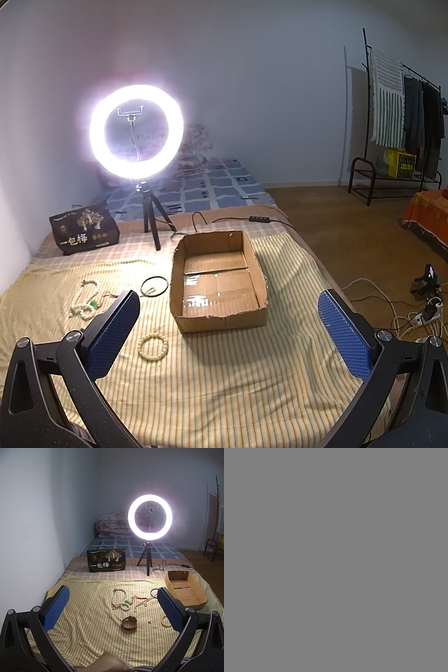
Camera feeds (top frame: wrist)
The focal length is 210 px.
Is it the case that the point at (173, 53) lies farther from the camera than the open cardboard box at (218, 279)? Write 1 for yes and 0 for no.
1
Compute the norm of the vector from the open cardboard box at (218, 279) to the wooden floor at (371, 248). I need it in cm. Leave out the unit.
106.7
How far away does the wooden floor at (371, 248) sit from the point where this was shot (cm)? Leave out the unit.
104.8
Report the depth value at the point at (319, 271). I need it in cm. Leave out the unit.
47.1
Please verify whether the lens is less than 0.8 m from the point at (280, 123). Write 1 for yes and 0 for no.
0
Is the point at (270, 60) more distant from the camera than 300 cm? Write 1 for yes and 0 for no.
0
